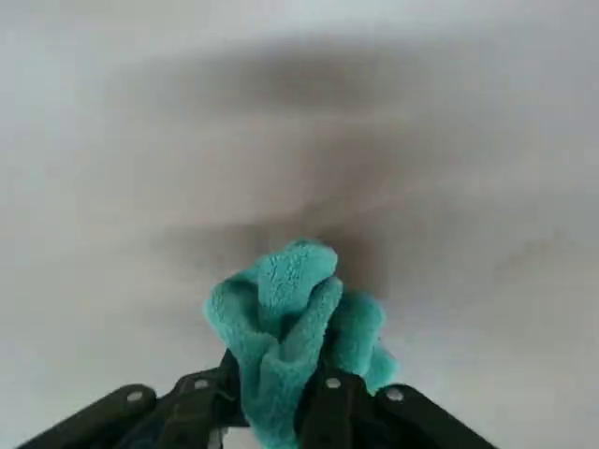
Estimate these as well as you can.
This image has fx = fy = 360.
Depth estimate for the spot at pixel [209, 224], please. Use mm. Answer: 220 mm or so.
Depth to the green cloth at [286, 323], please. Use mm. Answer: Its depth is about 135 mm.
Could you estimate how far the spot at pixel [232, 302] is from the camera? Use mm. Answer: That's 137 mm.
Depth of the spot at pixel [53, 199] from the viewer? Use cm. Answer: Looks like 22 cm.
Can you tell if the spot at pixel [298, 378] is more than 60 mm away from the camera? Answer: yep
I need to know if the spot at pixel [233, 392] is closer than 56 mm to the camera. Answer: nope
